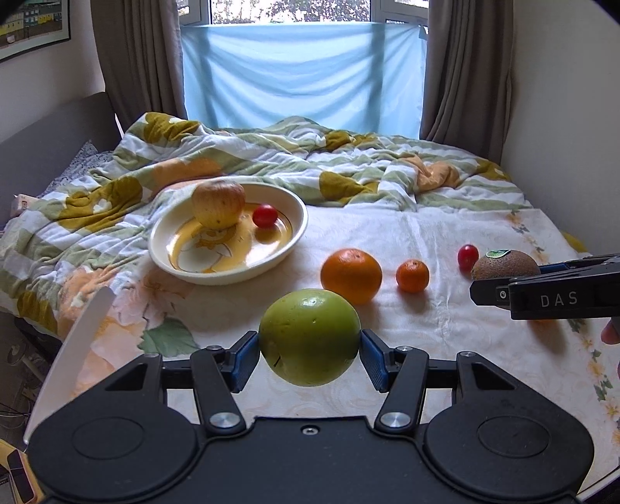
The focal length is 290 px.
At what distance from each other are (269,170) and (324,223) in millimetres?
571

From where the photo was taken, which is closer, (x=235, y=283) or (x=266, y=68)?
(x=235, y=283)

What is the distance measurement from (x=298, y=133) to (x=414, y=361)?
1.177 m

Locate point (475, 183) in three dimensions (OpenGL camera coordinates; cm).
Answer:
(57.3, 30.4, -84.9)

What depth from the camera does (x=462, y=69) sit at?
37.74 inches

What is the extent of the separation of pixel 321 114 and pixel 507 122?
96.8cm

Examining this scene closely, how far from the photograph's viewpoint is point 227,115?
139.2 cm

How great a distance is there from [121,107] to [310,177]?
1.263 m

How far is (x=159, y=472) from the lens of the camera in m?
0.040

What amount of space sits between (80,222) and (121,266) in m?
0.297

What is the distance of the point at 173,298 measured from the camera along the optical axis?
0.283 metres

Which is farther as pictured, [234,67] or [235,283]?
[234,67]

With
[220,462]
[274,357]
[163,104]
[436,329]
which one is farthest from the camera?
[163,104]

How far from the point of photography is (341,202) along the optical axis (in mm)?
736

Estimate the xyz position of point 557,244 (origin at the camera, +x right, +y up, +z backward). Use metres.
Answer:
(0.401, 0.044, -0.338)

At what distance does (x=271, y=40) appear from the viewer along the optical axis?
110.3 cm

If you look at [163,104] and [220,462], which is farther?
[163,104]

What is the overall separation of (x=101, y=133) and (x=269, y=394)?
1593 mm

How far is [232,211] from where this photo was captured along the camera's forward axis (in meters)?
0.334

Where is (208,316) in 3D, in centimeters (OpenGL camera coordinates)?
(-9.9, -4.5, -26.8)

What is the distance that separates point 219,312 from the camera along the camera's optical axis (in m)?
0.271

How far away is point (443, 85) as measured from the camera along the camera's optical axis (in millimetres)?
1076

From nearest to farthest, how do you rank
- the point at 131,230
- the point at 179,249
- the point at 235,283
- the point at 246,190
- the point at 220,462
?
the point at 220,462, the point at 235,283, the point at 179,249, the point at 246,190, the point at 131,230
